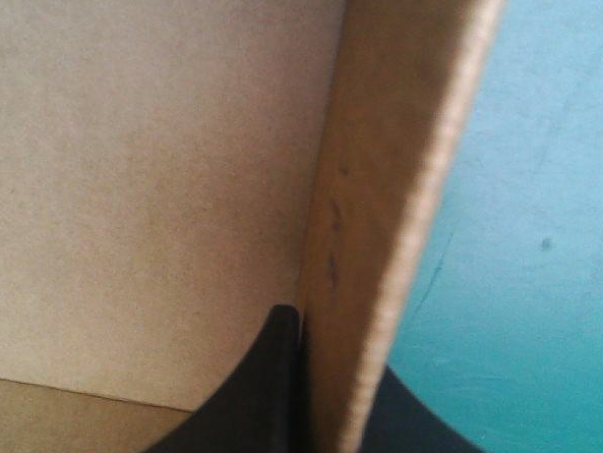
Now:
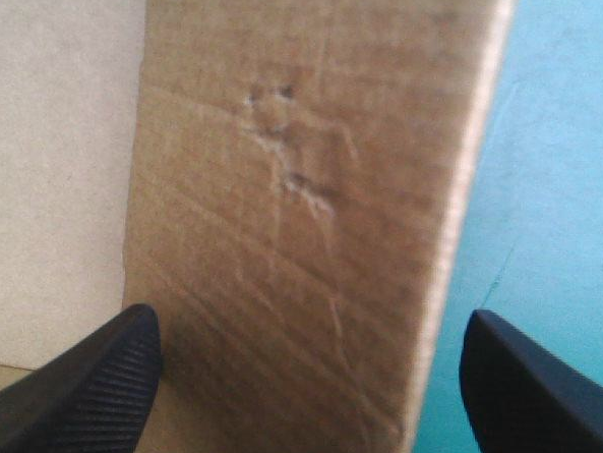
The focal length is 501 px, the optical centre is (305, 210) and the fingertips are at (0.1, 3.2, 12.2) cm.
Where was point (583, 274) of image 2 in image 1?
[522, 254]
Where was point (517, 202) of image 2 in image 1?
[452, 188]
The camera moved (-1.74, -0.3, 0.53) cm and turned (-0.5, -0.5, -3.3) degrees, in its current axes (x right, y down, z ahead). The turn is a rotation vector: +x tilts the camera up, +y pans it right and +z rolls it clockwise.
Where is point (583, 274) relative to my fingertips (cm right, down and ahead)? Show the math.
In image 1: (522, 254)
Lens distortion: small
With the camera's turn undone = (522, 254) rotated by (0.5, 0.5, 3.3) degrees = (524, 262)
Shift in x = 524 - 583 = -59 px
Pixels from centre = 524 - 305 = 219 px
Depth = (focal length * move right - pixels from centre * move ahead) / shift = (501 * (-1.74) - 219 * 0.53) / (-59) = (-871.74 - 116.07) / (-59) = -987.81 / (-59) = 16.7 cm
Right of the camera ~ 9.1 cm
Down from the camera ~ 2.1 cm
From the fingertips = (right, down, depth) - fingertips = (9.1, 2.1, 16.7) - (0.1, 3.2, 12.2) = (9.0, -1.1, 4.5) cm
Between the fingers? no
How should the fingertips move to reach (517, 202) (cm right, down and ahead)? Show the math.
In image 1: (452, 188)
Lens distortion: small
With the camera's turn undone = (452, 188) rotated by (0.5, 0.5, 3.3) degrees = (458, 192)
Shift in x = 458 - 517 = -59 px
Pixels from centre = 458 - 305 = 153 px
Depth = (focal length * move right - pixels from centre * move ahead) / shift = (501 * (-1.74) - 153 * 0.53) / (-59) = (-871.74 - 81.09) / (-59) = -952.83 / (-59) = 16.1 cm
Right of the camera = (x - centre x) * depth / focal length = (517 - 305) * 16.1 / 501 = 6.8 cm
Down from the camera = (y - centre y) * depth / focal length = (202 - 210) * 16.1 / 501 = -0.3 cm
From the fingertips = (right, down, depth) - fingertips = (6.8, -0.3, 16.1) - (0.1, 3.2, 12.2) = (6.7, -3.5, 3.9) cm
Between the fingers? no
